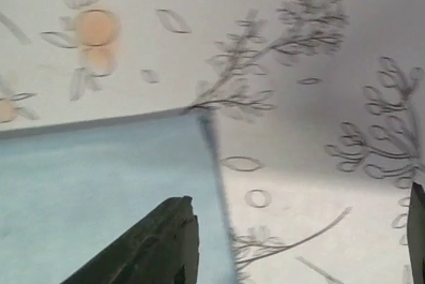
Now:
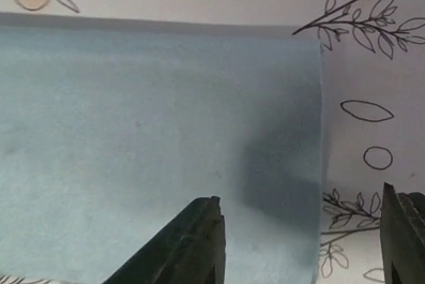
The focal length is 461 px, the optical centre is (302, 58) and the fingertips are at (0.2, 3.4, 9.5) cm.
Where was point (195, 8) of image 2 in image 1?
[113, 105]
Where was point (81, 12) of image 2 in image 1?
[38, 119]
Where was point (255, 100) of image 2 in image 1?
[165, 166]
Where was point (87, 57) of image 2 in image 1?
[45, 152]
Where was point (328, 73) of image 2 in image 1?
[210, 140]
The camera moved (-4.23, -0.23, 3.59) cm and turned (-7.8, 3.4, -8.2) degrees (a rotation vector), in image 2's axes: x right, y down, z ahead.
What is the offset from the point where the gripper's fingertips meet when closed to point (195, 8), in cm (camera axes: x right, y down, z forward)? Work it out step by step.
Match in image 1: (113, 105)
Lens distortion: small
Corrected for the turn = (113, 105) rotated by (7.8, -3.4, 8.2) degrees = (80, 13)
Parallax in x = 80 - 195 = -115 px
Pixels from centre = 80 - 302 = -222 px
Depth = (focal length * move right - pixels from centre * move ahead) / parallax = (461 * (-4.23) - (-222) * 3.59) / (-115) = (-1950.03 - (-796.98)) / (-115) = -1153.05 / (-115) = 10.0 cm
Right of the camera = (x - centre x) * depth / focal length = (195 - 302) * 10.0 / 461 = -2.3 cm
Down from the camera = (y - centre y) * depth / focal length = (8 - 58) * 10.0 / 461 = -1.1 cm
From the fingertips = (right, down, depth) - fingertips = (-2.3, -1.1, 10.0) - (0.2, 3.4, 9.5) = (-2.5, -4.5, 0.5) cm
Is that point where the fingertips would close? no
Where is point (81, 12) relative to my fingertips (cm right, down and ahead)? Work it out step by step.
Match in image 1: (38, 119)
Lens distortion: small
Corrected for the turn = (38, 119) rotated by (7.8, -3.4, 8.2) degrees = (0, 16)
Parallax in x = 0 - 81 = -81 px
Pixels from centre = 0 - 302 = -302 px
Depth = (focal length * move right - pixels from centre * move ahead) / parallax = (461 * (-4.23) - (-302) * 3.59) / (-81) = (-1950.03 - (-1084.18)) / (-81) = -865.85 / (-81) = 10.7 cm
Right of the camera = (x - centre x) * depth / focal length = (81 - 302) * 10.7 / 461 = -5.1 cm
Down from the camera = (y - centre y) * depth / focal length = (12 - 58) * 10.7 / 461 = -1.1 cm
From the fingertips = (right, down, depth) - fingertips = (-5.1, -1.1, 10.7) - (0.2, 3.4, 9.5) = (-5.3, -4.5, 1.2) cm
Is that point where the fingertips would close? no
